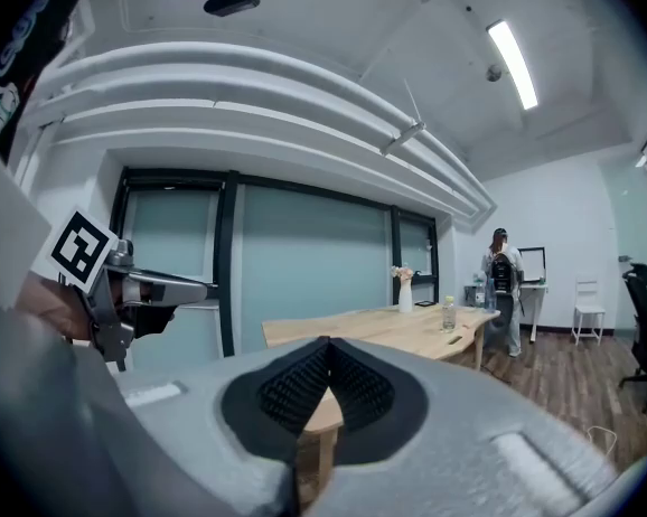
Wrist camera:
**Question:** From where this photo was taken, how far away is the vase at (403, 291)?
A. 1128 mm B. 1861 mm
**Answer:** A

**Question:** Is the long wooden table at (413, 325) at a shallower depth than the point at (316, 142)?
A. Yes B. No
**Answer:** A

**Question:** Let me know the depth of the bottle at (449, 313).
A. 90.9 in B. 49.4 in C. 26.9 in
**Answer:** C

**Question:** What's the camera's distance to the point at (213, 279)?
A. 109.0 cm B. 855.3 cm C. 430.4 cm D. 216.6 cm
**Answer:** A

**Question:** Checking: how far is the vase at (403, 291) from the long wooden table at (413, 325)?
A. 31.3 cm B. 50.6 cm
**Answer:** A

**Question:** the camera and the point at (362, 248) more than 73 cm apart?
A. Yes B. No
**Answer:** A

